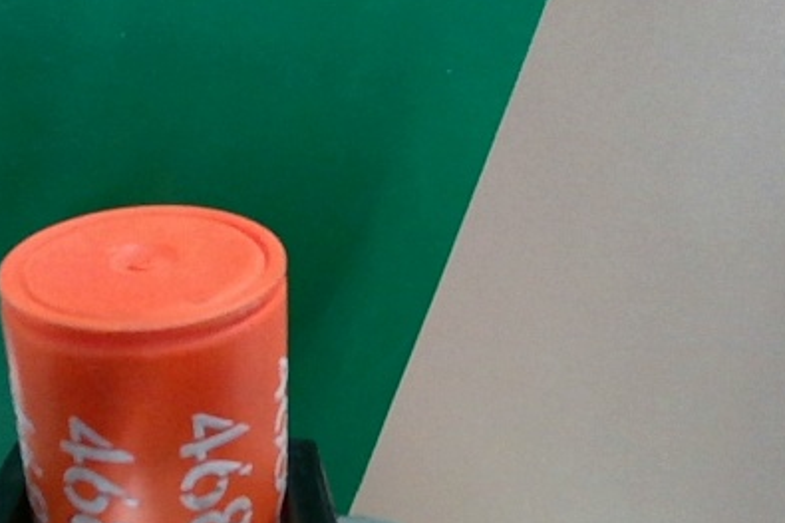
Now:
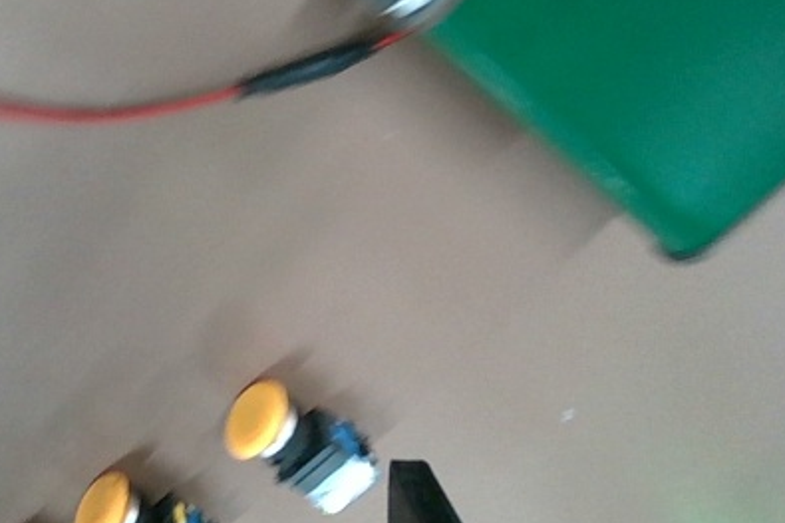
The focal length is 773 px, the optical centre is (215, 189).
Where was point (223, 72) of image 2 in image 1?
out of view
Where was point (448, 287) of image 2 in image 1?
out of view
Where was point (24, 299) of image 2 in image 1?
out of view
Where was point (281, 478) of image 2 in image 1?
out of view
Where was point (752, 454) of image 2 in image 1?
out of view
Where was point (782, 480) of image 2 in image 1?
out of view
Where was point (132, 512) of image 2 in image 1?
out of view
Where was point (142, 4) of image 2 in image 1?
out of view
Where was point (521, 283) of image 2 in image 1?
out of view
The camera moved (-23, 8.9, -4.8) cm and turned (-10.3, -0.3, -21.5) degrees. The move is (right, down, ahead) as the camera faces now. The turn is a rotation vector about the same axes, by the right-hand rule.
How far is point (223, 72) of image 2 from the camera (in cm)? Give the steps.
In image 1: out of view, so can't triangulate
Depth ≈ 32.0 cm
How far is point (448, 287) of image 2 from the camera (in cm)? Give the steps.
In image 1: out of view, so can't triangulate
Depth ≈ 37.9 cm
